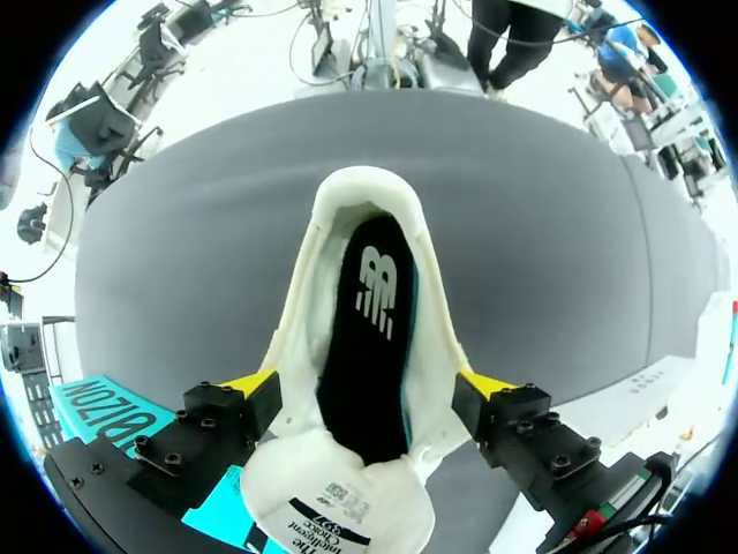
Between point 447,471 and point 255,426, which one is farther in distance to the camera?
point 447,471

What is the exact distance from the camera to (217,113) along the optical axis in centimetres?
106.5

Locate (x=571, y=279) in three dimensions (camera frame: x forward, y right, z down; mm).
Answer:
(192, 213, -3)

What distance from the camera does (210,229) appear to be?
8.67 inches

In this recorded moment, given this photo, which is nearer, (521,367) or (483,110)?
(521,367)

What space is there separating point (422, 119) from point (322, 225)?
0.200m

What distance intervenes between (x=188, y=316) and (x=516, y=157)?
40.2 centimetres

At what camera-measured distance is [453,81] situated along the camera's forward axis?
67.2 cm

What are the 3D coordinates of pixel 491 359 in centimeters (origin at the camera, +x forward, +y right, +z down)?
(19.3, 11.1, 6.9)

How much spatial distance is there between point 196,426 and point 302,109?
30.5 centimetres

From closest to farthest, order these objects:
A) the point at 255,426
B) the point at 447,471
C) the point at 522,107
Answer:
the point at 255,426 < the point at 447,471 < the point at 522,107

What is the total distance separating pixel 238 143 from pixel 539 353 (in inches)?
15.91

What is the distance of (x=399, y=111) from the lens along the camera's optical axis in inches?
8.55

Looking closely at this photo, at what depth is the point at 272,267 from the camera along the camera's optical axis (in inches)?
8.33

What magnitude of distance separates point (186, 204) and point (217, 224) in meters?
0.071

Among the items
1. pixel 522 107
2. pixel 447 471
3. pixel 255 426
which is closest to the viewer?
pixel 255 426

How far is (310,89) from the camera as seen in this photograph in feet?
2.289

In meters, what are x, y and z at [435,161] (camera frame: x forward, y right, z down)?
(0.210, 0.064, -0.119)

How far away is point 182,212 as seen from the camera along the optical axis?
0.226 m

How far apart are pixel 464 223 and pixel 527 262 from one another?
0.074m

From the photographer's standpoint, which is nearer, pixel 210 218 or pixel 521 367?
pixel 521 367

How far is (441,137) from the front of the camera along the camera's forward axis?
8.33 inches

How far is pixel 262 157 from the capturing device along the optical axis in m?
0.223
